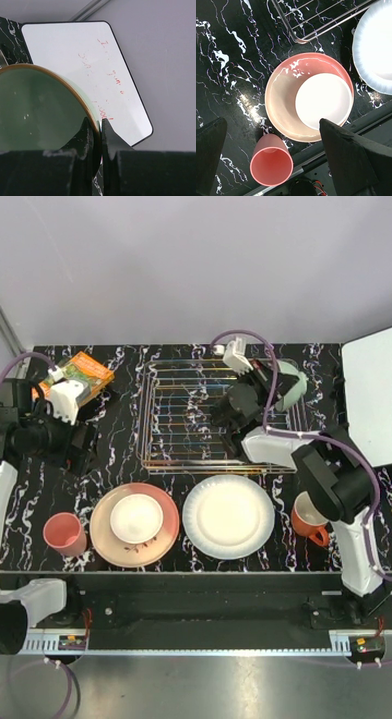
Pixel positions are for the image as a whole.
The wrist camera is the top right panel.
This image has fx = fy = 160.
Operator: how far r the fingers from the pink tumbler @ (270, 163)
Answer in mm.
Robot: ~220 mm
